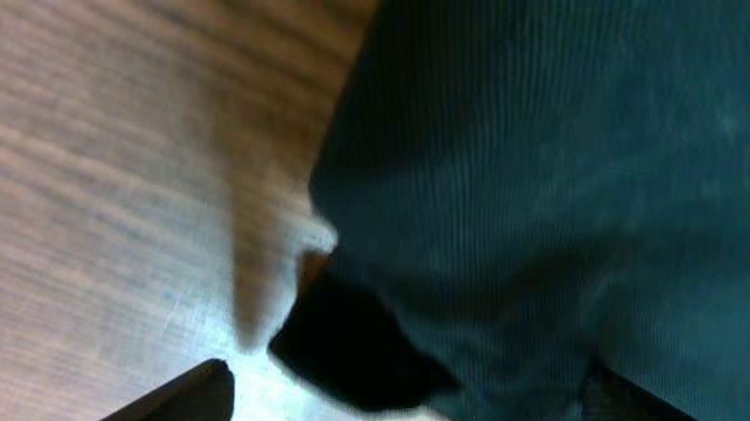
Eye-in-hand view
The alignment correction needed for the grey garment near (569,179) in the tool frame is 33 mm right and 45 mm up.
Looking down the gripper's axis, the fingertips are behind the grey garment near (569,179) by 11 mm.
